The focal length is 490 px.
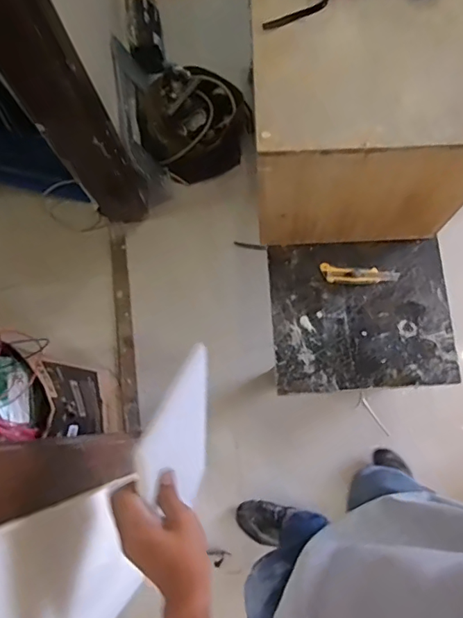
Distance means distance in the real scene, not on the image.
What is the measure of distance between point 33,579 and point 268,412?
97.4 centimetres

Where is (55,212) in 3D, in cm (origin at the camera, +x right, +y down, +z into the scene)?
(-58.6, -32.3, 166.3)

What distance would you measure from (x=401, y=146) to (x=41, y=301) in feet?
5.376

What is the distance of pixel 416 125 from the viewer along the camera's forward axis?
722mm

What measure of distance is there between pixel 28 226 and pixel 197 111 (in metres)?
0.813

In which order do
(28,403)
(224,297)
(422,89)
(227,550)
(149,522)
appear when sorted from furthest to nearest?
1. (224,297)
2. (227,550)
3. (28,403)
4. (422,89)
5. (149,522)

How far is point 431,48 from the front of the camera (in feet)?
2.463

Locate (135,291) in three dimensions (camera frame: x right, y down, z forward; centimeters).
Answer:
(-31.1, -5.9, 160.6)

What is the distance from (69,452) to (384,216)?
729 millimetres

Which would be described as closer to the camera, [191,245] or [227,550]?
[227,550]

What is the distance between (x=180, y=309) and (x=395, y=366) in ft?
2.605

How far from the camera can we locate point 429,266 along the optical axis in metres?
1.075

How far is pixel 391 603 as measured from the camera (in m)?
0.356

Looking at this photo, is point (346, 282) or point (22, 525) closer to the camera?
point (22, 525)

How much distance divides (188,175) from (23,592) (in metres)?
1.325

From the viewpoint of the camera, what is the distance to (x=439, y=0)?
29.89 inches

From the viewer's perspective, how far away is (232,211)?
5.314ft

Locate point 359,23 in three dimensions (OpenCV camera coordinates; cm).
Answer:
(20.7, -46.0, 76.3)

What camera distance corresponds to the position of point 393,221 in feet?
3.309

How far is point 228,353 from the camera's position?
157.4 cm

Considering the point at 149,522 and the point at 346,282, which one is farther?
the point at 346,282

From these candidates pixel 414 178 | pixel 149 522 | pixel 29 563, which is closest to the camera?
pixel 149 522

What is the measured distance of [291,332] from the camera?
1.068m
